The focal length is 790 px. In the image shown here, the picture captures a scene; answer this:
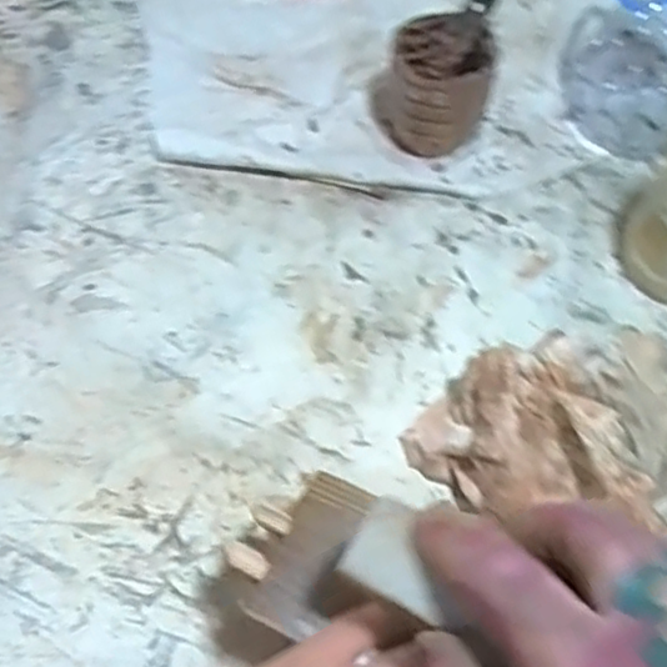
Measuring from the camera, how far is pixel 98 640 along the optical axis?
396 mm

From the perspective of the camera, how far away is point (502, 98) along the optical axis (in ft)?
1.878

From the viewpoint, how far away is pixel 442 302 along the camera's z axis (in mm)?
500

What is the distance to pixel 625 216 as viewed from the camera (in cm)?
51.2

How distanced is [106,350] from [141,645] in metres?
0.169

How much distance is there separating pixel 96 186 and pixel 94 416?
16.5 centimetres

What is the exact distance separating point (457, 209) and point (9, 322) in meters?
0.292

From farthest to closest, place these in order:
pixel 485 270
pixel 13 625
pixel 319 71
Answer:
pixel 319 71, pixel 485 270, pixel 13 625

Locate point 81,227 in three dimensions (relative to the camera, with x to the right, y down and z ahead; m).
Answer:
(-0.162, -0.068, 0.515)

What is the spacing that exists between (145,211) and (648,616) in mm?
411

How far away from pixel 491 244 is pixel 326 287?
114 mm

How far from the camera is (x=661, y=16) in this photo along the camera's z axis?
50.6 cm

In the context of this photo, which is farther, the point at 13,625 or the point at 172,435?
the point at 172,435

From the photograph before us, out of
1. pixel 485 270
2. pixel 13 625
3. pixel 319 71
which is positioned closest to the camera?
pixel 13 625

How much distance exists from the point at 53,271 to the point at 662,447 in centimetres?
36.8

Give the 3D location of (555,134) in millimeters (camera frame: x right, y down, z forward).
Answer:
(159, -143, 567)

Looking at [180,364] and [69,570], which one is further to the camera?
[180,364]

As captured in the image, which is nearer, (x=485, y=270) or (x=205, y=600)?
(x=205, y=600)

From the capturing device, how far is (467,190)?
53.8 cm

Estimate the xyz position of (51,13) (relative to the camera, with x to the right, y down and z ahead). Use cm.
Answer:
(-21.2, -24.1, 60.7)

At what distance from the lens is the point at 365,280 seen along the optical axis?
50.4cm

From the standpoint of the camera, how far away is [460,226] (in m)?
0.526

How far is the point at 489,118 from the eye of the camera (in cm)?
56.1
